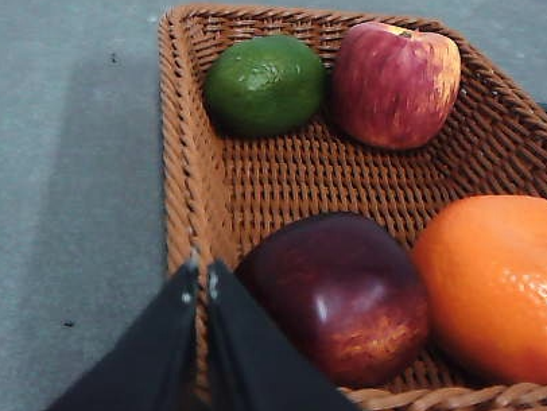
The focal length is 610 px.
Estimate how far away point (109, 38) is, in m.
0.49
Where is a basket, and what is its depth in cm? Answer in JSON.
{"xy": [231, 189], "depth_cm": 32.5}
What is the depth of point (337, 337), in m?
0.19
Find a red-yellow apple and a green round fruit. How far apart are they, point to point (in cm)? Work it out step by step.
Red-yellow apple: at (395, 80), depth: about 33.1 cm
Green round fruit: at (266, 81), depth: about 33.5 cm
Gap in the image plane: about 6.9 cm
Depth gap = 33.5 - 33.1 = 0.4 cm
Distance = sqrt(gap in the image plane^2 + depth gap^2) = sqrt(6.9^2 + 0.4^2) = 6.9 cm
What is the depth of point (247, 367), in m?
0.09
